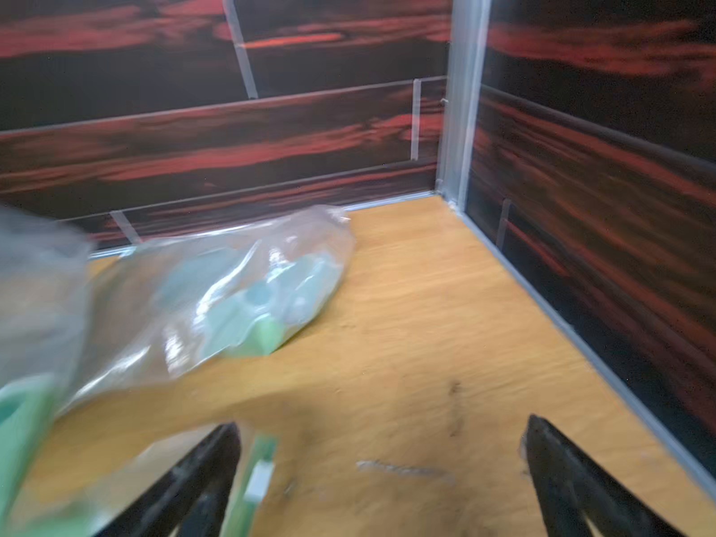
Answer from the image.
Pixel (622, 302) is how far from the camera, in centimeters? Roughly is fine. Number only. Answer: 26
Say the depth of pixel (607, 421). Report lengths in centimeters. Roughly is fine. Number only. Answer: 20
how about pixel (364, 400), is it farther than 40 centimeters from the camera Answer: no
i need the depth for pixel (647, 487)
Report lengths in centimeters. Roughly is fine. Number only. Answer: 17
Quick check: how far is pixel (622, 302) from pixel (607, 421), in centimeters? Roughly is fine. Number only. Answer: 11
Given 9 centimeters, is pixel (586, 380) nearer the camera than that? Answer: no
